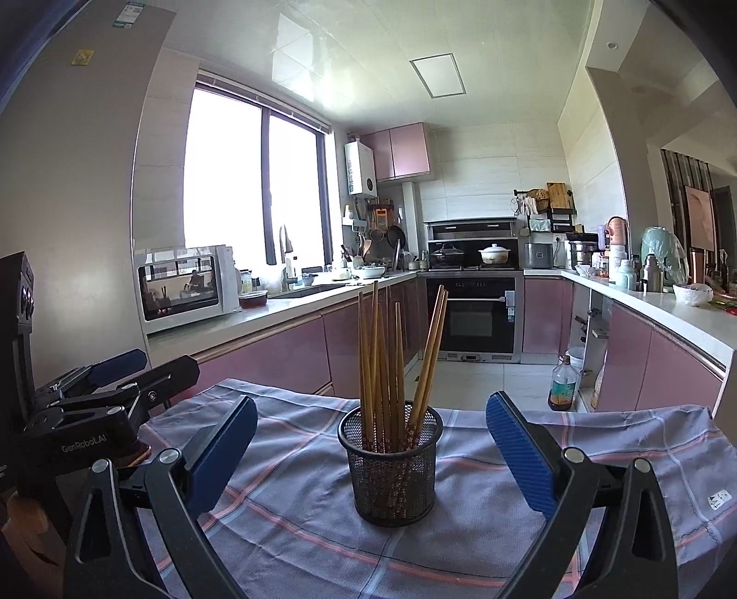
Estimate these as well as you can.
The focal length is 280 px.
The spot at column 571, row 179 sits 191.8 cm from the camera.
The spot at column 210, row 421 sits 38.4 cm from the camera.
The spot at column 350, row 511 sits 23.0 cm from the camera.
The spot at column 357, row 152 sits 227.3 cm from the camera.
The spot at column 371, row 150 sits 246.9 cm from the camera.
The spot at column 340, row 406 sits 42.4 cm from the camera.
